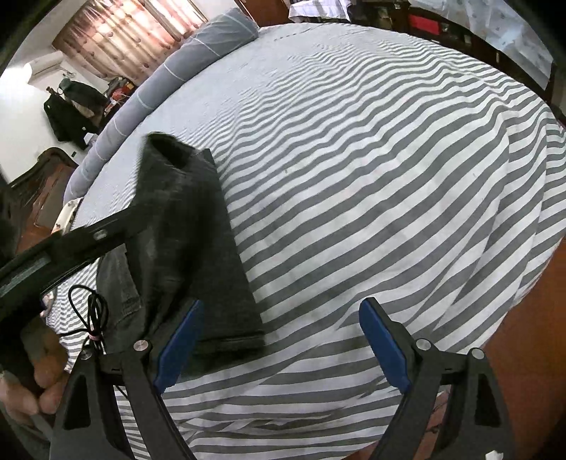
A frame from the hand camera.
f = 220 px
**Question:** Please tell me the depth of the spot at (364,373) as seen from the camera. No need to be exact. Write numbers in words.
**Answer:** Eleven centimetres.

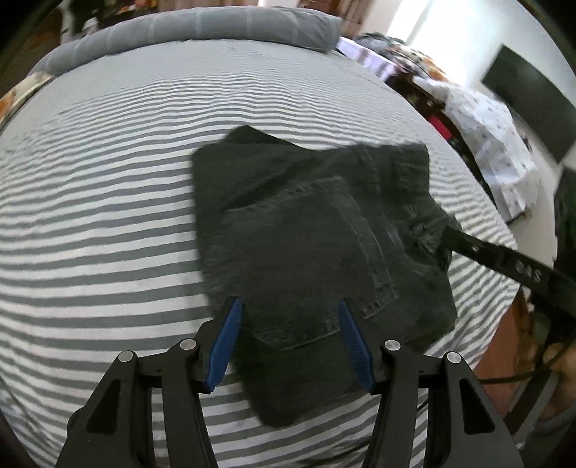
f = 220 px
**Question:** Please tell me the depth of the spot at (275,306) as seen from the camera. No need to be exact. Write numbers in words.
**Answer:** Thirteen centimetres.

